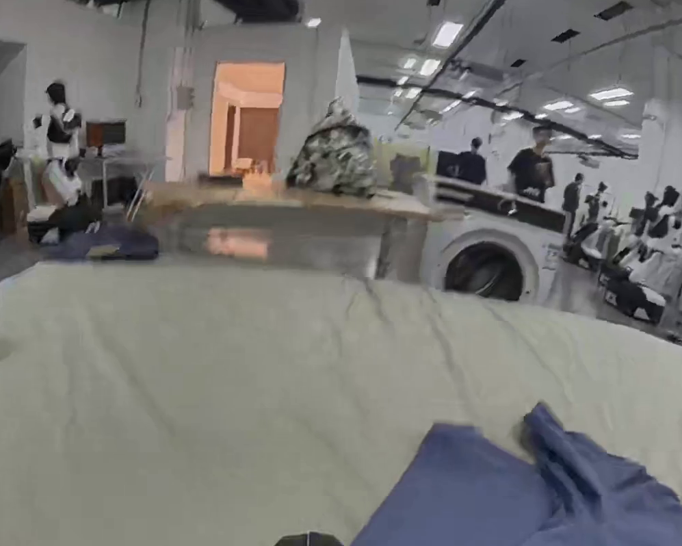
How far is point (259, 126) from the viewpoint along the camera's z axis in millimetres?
6230

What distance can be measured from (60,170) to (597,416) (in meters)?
4.002

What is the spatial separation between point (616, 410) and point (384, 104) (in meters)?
8.037

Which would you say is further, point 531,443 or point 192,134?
point 192,134

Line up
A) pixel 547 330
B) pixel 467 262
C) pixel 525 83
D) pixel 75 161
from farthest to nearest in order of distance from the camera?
pixel 525 83 → pixel 75 161 → pixel 467 262 → pixel 547 330

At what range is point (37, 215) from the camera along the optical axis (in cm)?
288.9

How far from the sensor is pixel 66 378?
1.276 ft

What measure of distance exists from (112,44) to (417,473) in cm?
661.1

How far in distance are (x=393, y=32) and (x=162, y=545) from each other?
8797 mm

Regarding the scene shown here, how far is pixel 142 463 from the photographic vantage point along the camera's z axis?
29.9 cm

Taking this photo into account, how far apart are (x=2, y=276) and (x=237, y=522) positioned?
10.439 ft

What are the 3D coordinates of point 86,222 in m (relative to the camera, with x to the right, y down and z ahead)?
(-2.314, -0.586, 3.126)

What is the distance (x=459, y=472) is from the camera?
0.366m

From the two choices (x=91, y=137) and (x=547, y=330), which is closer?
(x=547, y=330)

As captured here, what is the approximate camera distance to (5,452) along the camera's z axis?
25.6 centimetres

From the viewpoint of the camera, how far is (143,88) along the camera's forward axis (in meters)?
5.256

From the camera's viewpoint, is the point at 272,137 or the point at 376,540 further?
the point at 272,137

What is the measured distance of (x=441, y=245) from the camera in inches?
60.06

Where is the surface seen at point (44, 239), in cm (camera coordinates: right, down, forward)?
(-272.2, -47.6, 297.5)

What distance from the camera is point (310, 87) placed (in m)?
5.958

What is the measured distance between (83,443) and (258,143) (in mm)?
6541

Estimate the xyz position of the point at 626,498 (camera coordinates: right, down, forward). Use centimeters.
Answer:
(37.2, 25.1, 34.9)

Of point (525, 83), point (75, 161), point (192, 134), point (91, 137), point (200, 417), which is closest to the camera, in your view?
point (200, 417)
